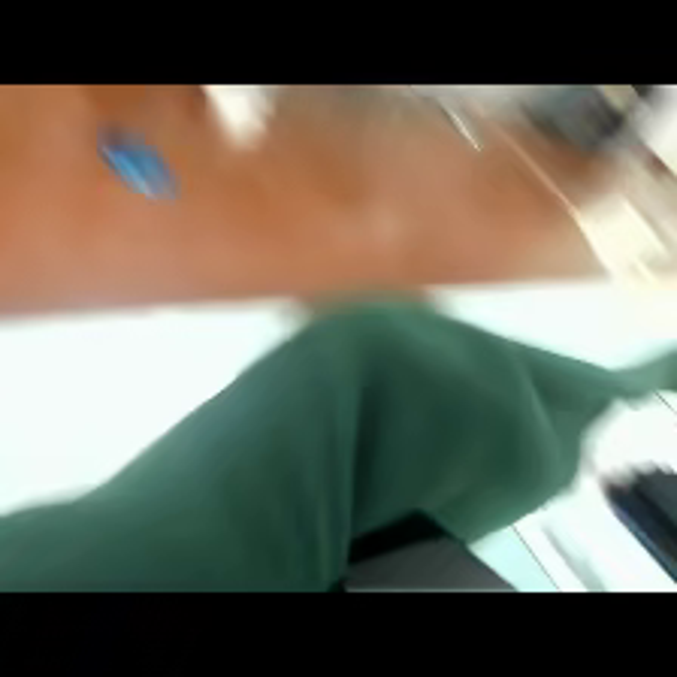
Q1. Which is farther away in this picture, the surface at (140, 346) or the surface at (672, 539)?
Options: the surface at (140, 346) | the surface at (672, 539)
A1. the surface at (672, 539)

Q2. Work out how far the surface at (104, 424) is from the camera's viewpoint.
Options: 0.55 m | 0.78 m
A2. 0.78 m

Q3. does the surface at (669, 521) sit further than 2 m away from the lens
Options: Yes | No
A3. No

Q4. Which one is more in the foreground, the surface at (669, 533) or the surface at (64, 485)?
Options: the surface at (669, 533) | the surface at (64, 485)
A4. the surface at (64, 485)

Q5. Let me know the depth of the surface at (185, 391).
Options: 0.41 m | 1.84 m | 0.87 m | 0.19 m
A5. 0.87 m

